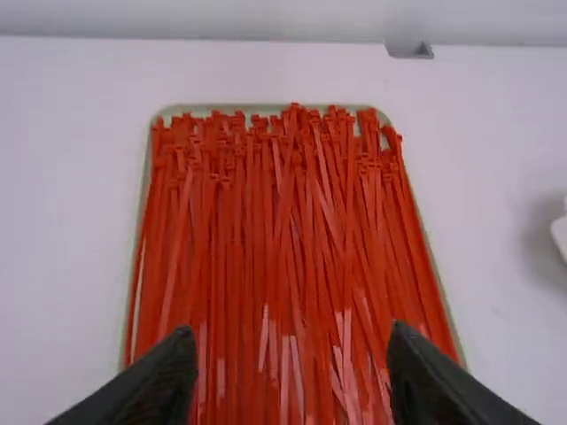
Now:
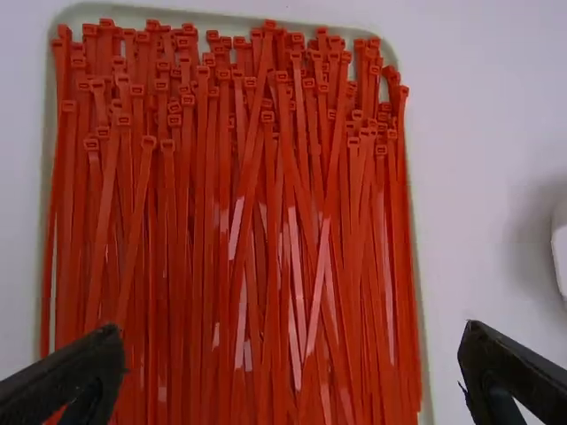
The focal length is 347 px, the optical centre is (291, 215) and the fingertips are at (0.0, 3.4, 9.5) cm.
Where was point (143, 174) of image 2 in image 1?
[208, 199]
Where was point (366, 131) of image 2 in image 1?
[372, 164]
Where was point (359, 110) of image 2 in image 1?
[365, 152]
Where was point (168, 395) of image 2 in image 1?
[226, 366]
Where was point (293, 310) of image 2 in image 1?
[329, 299]
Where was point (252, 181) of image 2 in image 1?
[288, 202]
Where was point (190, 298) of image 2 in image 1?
[243, 288]
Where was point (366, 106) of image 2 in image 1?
[371, 150]
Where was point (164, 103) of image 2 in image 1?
[223, 155]
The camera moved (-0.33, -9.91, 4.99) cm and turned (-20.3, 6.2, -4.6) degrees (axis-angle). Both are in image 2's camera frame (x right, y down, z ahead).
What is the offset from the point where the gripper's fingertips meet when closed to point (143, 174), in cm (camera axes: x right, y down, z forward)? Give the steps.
In image 1: (208, 199)
Lens distortion: small
Without the rotation = (208, 199) rotated by (20.3, -6.2, 4.6) degrees = (164, 56)
Parallax in y = 56 − 174 = -118 px
Pixels from centre = 56 − 215 = -159 px
Depth = (focal length × move down − pixels from centre × move ahead) / parallax = (347 × (-9.91) − (-159) × 4.99) / (-118) = (-3438.77 − (-793.41)) / (-118) = -2645.36 / (-118) = 22.4 cm
Right of the camera = (x − centre x) × depth / focal length = (143 − 291) × 22.4 / 347 = -9.6 cm
Down from the camera = (y − centre y) × depth / focal length = (174 − 215) × 22.4 / 347 = -2.6 cm
Offset = (right, down, depth) − fingertips = (-9.6, -2.6, 22.4) − (0.0, 3.4, 9.5) = (-9.6, -6.0, 12.9) cm
Would the fingertips close on that exact spot? no
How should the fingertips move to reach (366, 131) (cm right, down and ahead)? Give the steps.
In image 1: (372, 164)
Lens distortion: small
Without the rotation = (372, 164) rotated by (20.3, -6.2, 4.6) degrees = (350, 34)
Parallax in y = 34 − 131 = -97 px
Pixels from centre = 34 − 215 = -181 px
Depth = (focal length × move down − pixels from centre × move ahead) / parallax = (347 × (-9.91) − (-181) × 4.99) / (-97) = (-3438.77 − (-903.19)) / (-97) = -2535.58 / (-97) = 26.1 cm
Right of the camera = (x − centre x) × depth / focal length = (366 − 291) × 26.1 / 347 = 5.6 cm
Down from the camera = (y − centre y) × depth / focal length = (131 − 215) × 26.1 / 347 = -6.3 cm
Offset = (right, down, depth) − fingertips = (5.6, -6.3, 26.1) − (0.0, 3.4, 9.5) = (5.6, -9.7, 16.6) cm
Would the fingertips close on that exact spot? no
